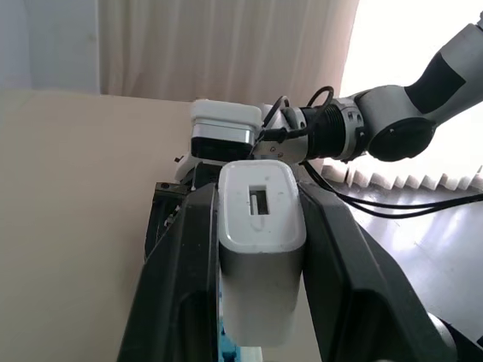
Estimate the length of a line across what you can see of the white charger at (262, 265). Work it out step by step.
True span ≈ 5.8 cm
Endpoints: (262, 160), (262, 346)
Span in the image = 346 − 160 = 186 px
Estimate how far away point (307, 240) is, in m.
0.082
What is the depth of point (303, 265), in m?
0.084
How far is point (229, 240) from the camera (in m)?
0.081
